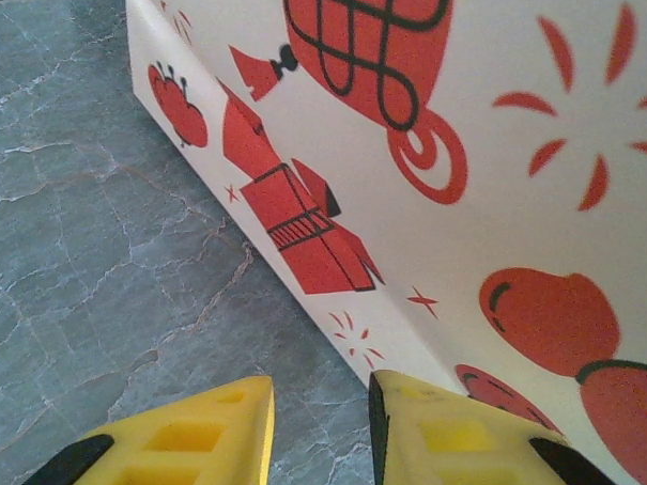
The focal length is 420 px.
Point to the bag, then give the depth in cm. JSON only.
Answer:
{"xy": [491, 142], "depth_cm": 6.3}

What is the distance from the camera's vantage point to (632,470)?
81 mm

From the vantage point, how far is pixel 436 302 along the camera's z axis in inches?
3.74

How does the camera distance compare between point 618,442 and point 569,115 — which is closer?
point 569,115

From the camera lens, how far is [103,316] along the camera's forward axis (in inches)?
6.04

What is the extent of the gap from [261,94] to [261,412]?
0.070m

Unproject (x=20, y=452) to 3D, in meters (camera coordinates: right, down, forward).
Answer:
(-0.097, 0.068, 0.133)

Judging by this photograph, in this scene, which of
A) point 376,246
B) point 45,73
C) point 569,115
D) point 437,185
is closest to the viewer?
point 569,115

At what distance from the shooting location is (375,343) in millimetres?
130

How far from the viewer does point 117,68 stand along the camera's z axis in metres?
0.192

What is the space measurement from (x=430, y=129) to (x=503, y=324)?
41 mm

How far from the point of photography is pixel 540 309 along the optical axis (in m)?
0.074

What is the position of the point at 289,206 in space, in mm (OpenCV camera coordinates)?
(-10, -10, 121)

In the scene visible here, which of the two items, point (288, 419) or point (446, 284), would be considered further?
point (288, 419)

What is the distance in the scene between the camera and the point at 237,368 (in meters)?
0.160

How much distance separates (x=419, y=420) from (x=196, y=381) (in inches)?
4.24

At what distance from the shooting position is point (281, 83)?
3.57 inches

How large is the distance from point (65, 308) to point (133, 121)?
0.281 feet
